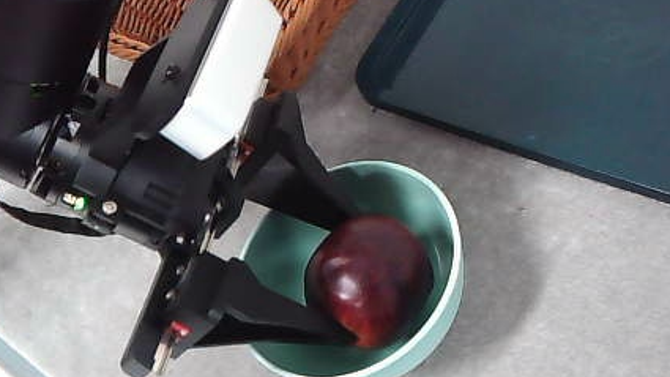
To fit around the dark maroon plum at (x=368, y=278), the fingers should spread 2 inches.
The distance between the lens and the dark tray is 15 inches.
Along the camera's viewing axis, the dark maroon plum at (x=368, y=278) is 12 inches out.
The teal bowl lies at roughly 14 inches from the camera.
